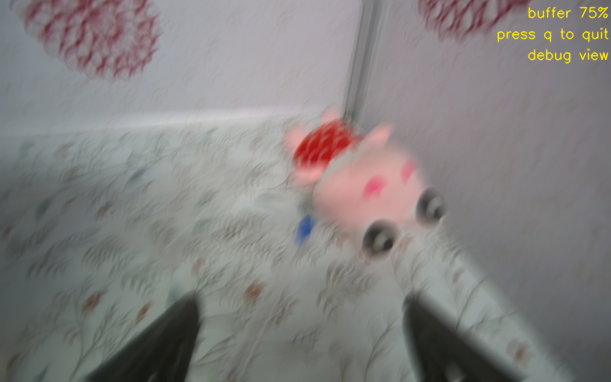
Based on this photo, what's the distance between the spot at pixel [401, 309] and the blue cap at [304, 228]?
The straight-line distance between the spot at pixel [401, 309] and the blue cap at [304, 228] is 11.5 centimeters.
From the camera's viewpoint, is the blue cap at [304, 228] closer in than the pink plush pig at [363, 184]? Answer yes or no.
no
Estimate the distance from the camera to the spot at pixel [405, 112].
From the lens, the spot at pixel [405, 112] is about 38.4 centimeters away.
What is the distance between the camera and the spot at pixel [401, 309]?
The spot at pixel [401, 309] has a depth from the camera of 19.5 centimeters.
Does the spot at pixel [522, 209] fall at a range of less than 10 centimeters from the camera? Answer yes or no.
no
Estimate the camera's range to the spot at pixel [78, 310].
The spot at pixel [78, 310] appears at a camera distance of 18.1 centimeters.
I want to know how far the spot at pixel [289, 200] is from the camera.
The depth of the spot at pixel [289, 200] is 28.6 centimeters.
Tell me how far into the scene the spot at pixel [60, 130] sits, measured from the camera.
Measured from the camera, the spot at pixel [60, 130] is 39.2 centimeters away.
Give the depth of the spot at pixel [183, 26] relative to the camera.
Looking through the camera, the spot at pixel [183, 26] is about 36.0 centimeters away.
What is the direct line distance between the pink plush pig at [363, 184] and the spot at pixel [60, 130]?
The estimated distance from the spot at pixel [60, 130] to the pink plush pig at [363, 184] is 54.8 centimeters.
